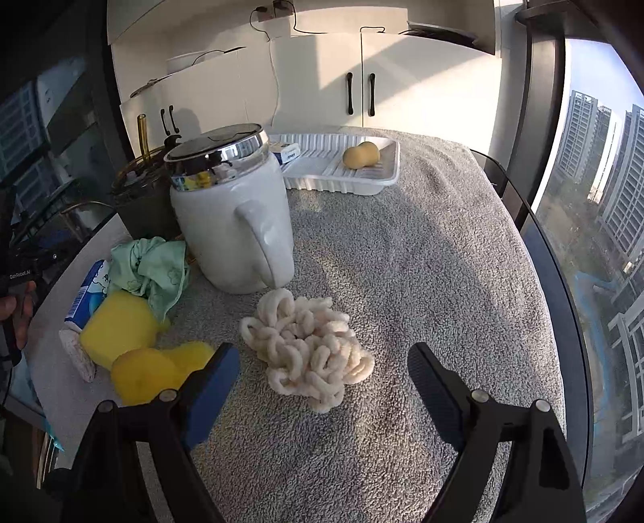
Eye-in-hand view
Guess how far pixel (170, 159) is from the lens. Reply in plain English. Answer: About 12.2 cm.
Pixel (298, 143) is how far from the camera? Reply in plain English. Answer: About 41.7 cm.
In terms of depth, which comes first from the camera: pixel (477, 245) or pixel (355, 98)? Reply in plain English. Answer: Pixel (477, 245) is the nearer one.
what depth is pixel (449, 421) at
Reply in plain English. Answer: Roughly 6.5 cm from the viewpoint.
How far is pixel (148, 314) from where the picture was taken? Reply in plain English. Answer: It's 15.7 cm away.
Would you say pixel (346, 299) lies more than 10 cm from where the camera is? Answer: Yes
